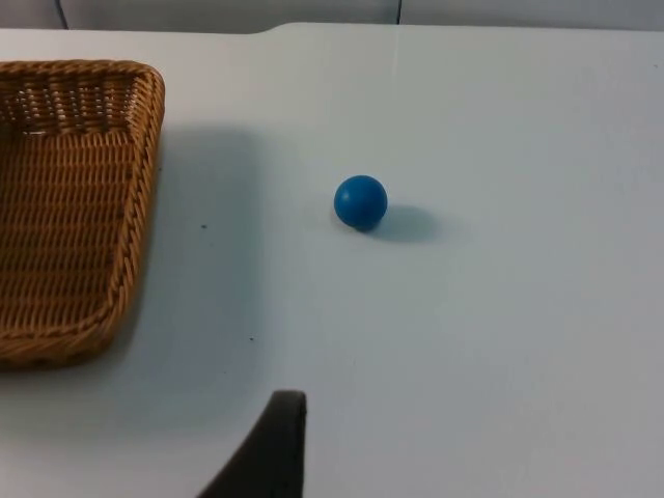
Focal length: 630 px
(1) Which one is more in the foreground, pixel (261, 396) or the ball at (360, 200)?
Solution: Pixel (261, 396).
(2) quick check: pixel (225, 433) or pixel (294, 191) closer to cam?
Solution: Pixel (225, 433).
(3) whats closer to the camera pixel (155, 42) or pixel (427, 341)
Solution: Pixel (427, 341).
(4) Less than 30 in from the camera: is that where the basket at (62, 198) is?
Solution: Yes.
